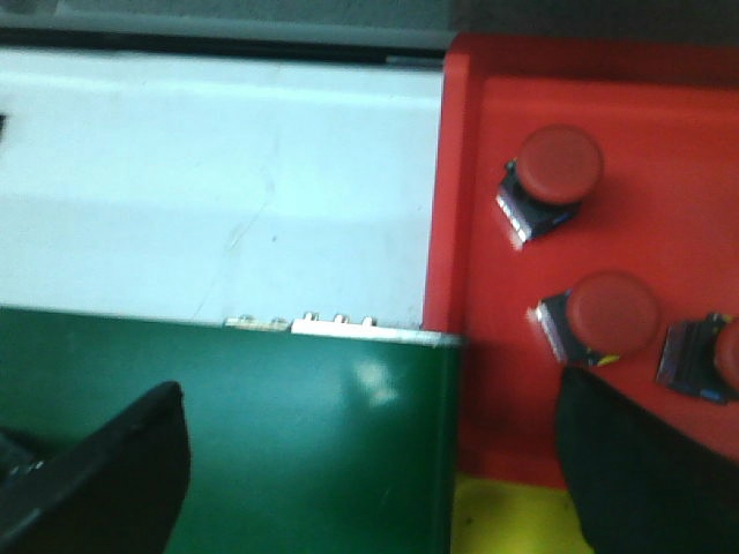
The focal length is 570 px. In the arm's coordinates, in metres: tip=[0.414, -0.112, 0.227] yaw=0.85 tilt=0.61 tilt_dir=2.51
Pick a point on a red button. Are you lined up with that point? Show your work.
Red button: pixel (560, 158)
Going straight down, the gripper lands at: (399, 413)
Gap right in the image: about 0.076 m
Gap up in the image: about 0.109 m
Image right, in the arm's axes = (cos(yaw), sin(yaw)) = (cos(0.85), sin(0.85)) = (0.660, 0.751)
Image up, in the arm's axes = (-sin(yaw), cos(yaw)) = (-0.751, 0.660)
Move = gap right * image right + gap up * image up = 0.076 * (0.660, 0.751) + 0.109 * (-0.751, 0.660) = (-0.032, 0.129) m
Target = tip + move = (0.414, -0.112) + (-0.032, 0.129) = (0.382, 0.017) m
Distance to move = sqrt((-0.032)^2 + 0.129^2) = 0.133 m
Lined up (within 0.02 m)? 0.133 >= 0.02, so no
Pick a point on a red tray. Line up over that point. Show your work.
Red tray: pixel (658, 104)
Going straight down, the gripper lands at: (399, 413)
Gap right in the image: about 0.155 m
Gap up in the image: about 0.172 m
Image right, in the arm's axes = (cos(yaw), sin(yaw)) = (cos(0.85), sin(0.85)) = (0.660, 0.751)
Image up, in the arm's axes = (-sin(yaw), cos(yaw)) = (-0.751, 0.660)
Move = gap right * image right + gap up * image up = 0.155 * (0.660, 0.751) + 0.172 * (-0.751, 0.660) = (-0.027, 0.230) m
Target = tip + move = (0.414, -0.112) + (-0.027, 0.230) = (0.387, 0.118) m
Distance to move = sqrt((-0.027)^2 + 0.230^2) = 0.232 m
Lined up to begin with (within 0.02 m)? 0.232 >= 0.02, so no
